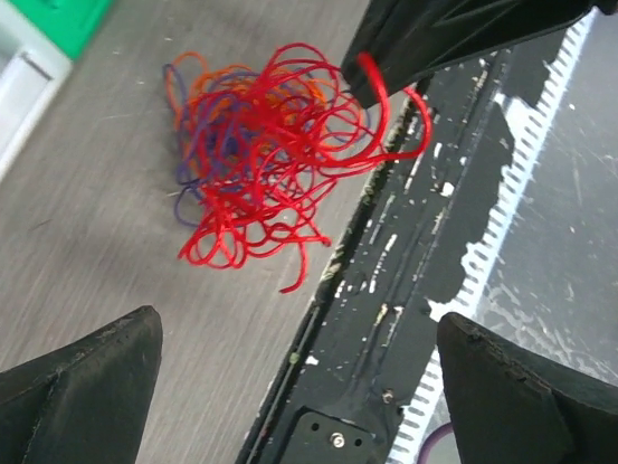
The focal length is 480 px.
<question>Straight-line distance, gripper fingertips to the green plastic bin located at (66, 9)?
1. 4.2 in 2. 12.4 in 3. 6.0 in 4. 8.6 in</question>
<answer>4. 8.6 in</answer>
